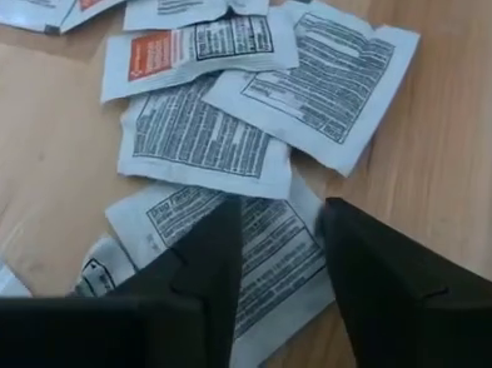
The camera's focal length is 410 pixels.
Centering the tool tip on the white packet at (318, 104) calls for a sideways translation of 0.011 meters right.
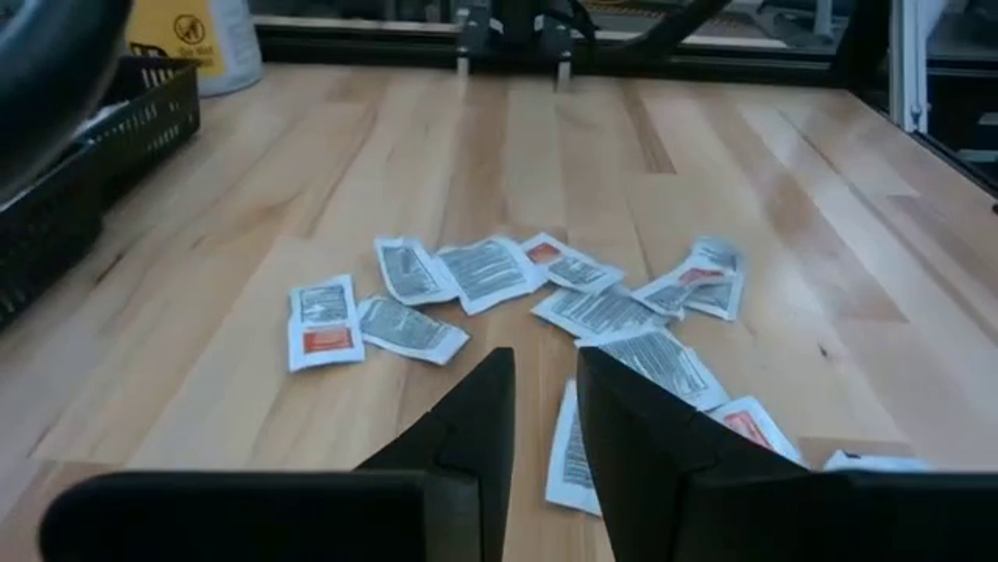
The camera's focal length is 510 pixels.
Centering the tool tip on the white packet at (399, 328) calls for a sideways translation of 0.060 meters left.
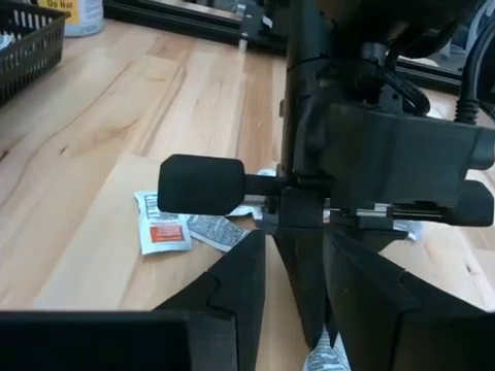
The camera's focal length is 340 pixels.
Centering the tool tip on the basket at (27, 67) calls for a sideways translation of 0.236 meters left.
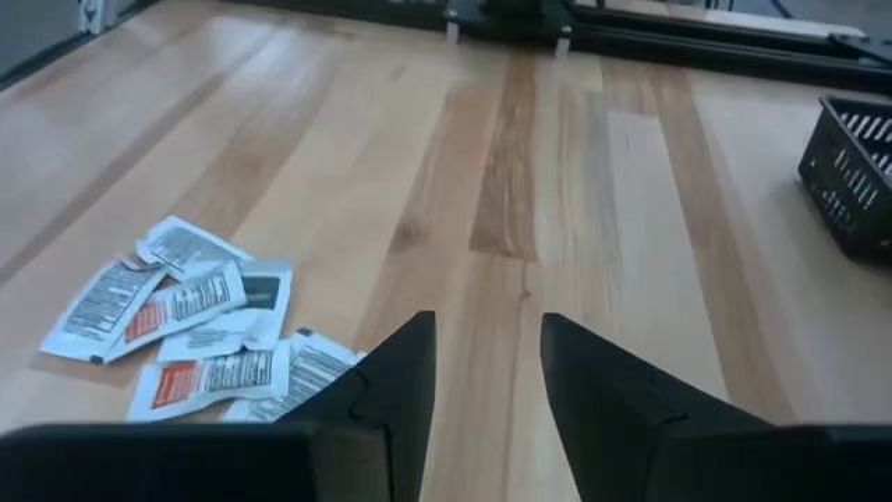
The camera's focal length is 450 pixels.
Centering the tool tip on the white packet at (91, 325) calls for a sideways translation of 0.173 meters left.
